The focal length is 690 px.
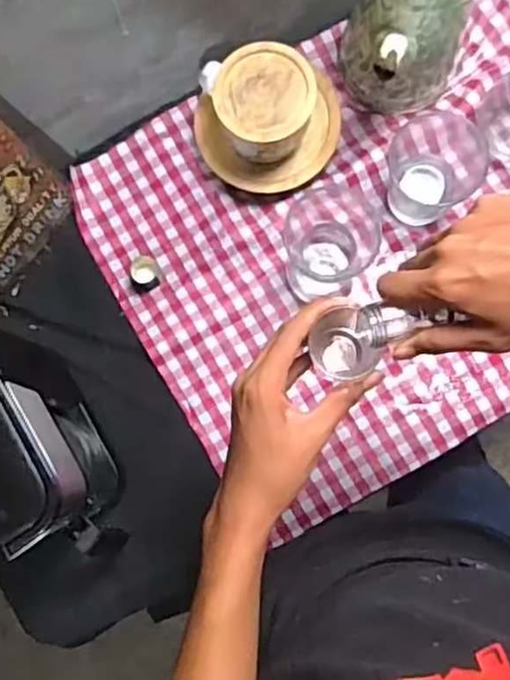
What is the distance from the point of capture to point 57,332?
786 mm

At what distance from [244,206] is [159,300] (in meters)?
0.143

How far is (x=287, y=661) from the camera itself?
1.269 feet

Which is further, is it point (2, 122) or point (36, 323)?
point (36, 323)

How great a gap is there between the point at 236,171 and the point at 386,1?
21.6cm

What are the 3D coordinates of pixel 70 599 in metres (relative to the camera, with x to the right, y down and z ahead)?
(-0.192, 0.270, 0.685)

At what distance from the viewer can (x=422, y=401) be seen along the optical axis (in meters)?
0.750

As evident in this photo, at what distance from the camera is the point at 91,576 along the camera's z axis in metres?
0.687

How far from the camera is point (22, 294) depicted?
2.581ft

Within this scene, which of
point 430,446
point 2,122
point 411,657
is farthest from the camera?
point 430,446

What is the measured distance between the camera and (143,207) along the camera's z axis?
0.797 meters

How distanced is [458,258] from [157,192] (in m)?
0.481

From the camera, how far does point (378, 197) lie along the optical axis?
78.3cm

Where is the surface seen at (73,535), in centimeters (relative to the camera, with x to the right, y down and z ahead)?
(-16.5, 17.7, 60.4)

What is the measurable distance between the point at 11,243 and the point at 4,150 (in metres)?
0.108

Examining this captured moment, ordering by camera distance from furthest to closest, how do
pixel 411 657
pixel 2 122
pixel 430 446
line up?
pixel 430 446 → pixel 2 122 → pixel 411 657

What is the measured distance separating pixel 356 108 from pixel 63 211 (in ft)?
1.160

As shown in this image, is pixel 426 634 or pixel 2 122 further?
pixel 2 122

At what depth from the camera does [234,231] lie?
2.558 feet

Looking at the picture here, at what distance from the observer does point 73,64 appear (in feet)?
2.237

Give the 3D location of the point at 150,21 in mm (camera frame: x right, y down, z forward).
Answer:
(-104, -309, 690)

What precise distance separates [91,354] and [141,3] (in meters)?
0.359

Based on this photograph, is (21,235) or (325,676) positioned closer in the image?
(325,676)
